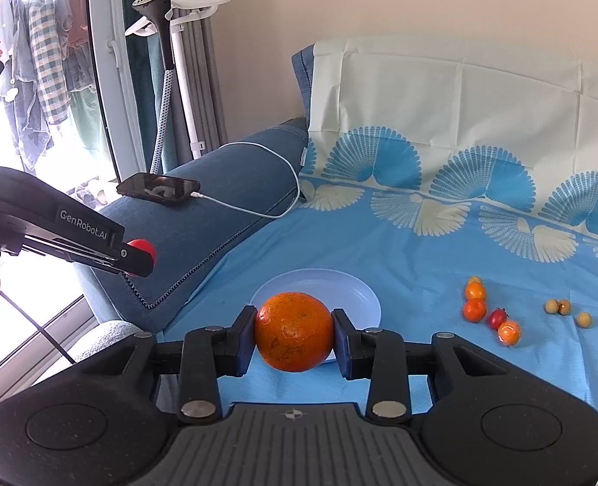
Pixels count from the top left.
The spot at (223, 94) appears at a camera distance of 116.6 centimetres.
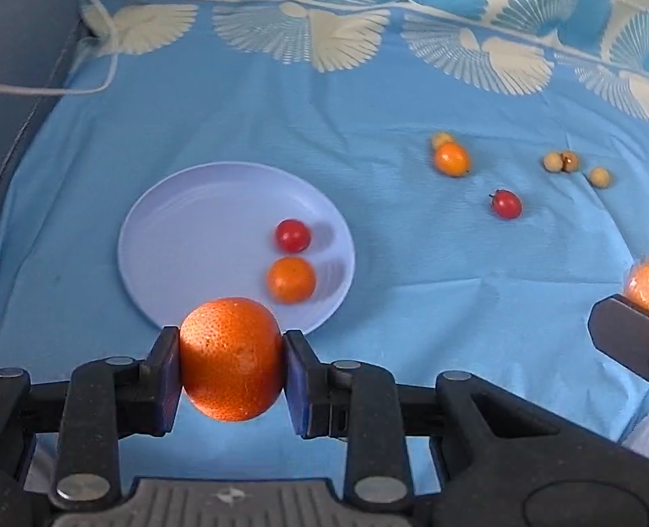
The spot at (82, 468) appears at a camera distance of 6.3 centimetres.
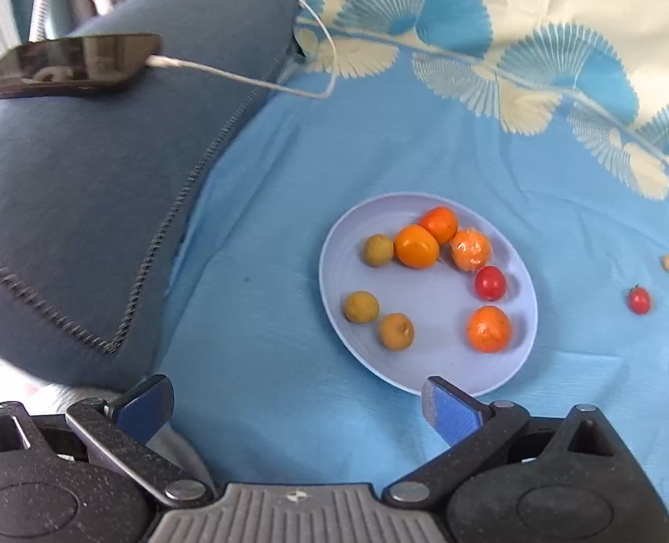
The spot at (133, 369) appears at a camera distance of 23.9 centimetres.
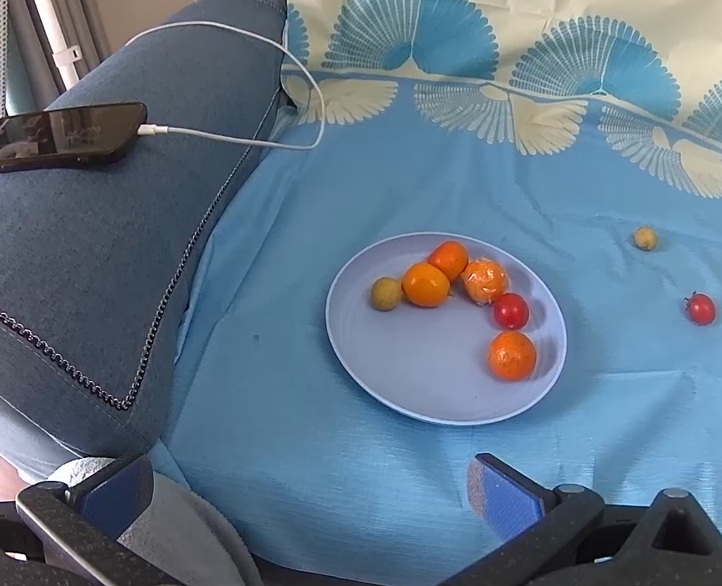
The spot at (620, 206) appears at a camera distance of 52.6 centimetres.
